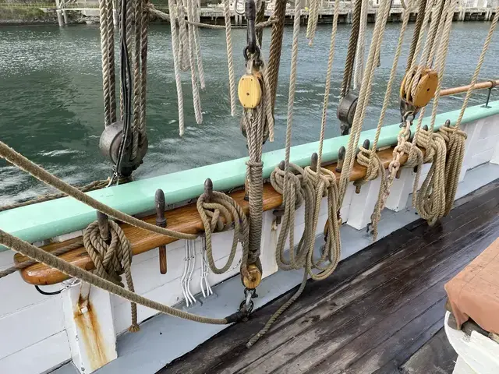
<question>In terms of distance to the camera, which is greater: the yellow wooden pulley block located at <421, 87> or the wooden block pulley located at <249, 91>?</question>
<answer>The yellow wooden pulley block</answer>
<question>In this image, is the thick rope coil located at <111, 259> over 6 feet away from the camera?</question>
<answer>Yes</answer>
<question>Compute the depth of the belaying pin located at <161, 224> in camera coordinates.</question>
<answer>8.5 feet</answer>
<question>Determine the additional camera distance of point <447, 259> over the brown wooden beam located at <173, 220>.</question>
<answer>3.0 feet</answer>
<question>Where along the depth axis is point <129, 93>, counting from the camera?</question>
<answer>8.7 feet</answer>
